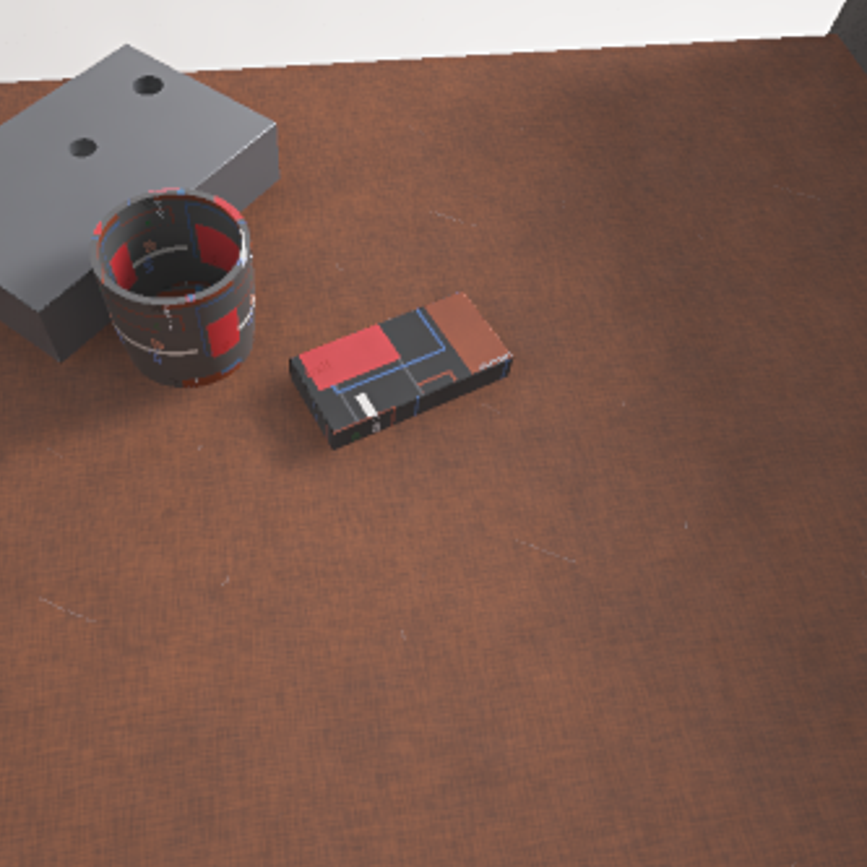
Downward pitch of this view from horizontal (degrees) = 57
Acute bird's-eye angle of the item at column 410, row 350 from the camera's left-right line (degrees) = 30
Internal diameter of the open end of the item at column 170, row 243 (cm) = 8.2
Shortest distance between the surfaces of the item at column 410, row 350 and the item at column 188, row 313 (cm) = 3.0
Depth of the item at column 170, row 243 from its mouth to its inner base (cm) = 7.6
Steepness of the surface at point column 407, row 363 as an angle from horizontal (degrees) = 0
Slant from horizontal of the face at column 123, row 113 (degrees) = 0
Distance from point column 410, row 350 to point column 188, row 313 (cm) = 14.0
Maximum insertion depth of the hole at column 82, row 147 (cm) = 0.9
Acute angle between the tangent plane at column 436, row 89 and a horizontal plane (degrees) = 0
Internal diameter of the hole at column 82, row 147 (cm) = 1.9
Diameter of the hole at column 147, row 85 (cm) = 2.2
